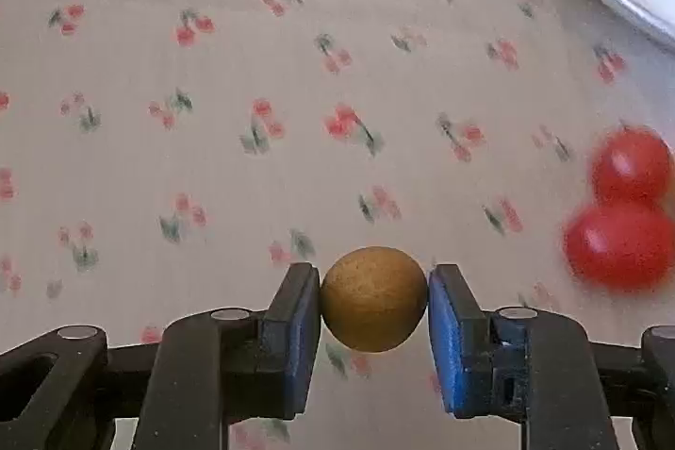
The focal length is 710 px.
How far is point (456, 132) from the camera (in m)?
0.24
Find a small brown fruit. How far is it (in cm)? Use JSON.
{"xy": [374, 300], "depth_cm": 13.9}
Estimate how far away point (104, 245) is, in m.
0.19
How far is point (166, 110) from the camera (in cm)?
22.3
